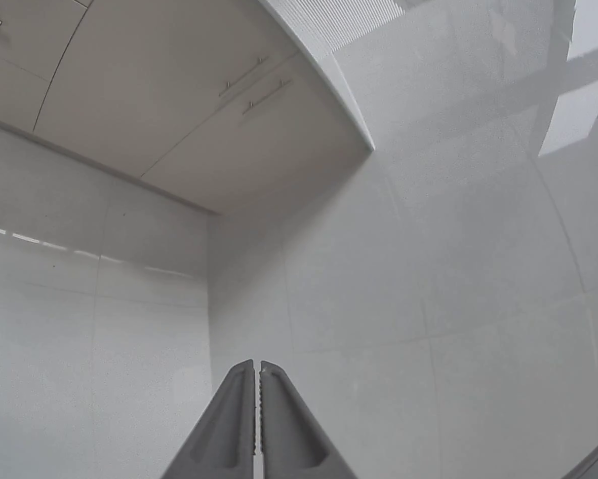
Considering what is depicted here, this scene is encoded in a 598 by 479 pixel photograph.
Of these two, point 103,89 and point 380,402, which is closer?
point 103,89

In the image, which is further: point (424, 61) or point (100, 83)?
point (424, 61)

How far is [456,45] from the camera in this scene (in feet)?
2.310

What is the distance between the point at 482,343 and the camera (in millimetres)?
547

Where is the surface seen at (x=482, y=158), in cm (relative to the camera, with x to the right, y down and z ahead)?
(50.0, -20.6, 63.0)

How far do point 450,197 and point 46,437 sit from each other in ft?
4.110

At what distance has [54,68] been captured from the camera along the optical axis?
339 mm

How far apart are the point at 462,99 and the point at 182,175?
3.011ft

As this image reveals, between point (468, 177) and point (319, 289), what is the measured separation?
0.524 m

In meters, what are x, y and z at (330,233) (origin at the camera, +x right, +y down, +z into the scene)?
(0.099, -0.018, 0.831)

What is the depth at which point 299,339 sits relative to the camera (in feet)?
2.628

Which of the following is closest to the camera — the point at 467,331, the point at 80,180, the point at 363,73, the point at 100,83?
the point at 100,83

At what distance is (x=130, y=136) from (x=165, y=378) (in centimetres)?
79.5

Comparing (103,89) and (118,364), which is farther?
(118,364)

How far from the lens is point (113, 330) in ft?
2.187

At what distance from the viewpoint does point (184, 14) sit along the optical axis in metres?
0.347

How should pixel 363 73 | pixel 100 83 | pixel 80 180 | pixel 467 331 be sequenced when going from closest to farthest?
pixel 100 83 → pixel 467 331 → pixel 80 180 → pixel 363 73

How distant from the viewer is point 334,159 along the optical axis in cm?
85.5

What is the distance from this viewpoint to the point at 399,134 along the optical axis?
774mm

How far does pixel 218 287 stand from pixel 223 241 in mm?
198

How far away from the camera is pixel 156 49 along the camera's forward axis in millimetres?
394

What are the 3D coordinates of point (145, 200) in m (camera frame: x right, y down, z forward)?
(-0.597, -0.152, 0.904)

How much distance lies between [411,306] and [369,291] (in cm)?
12.2
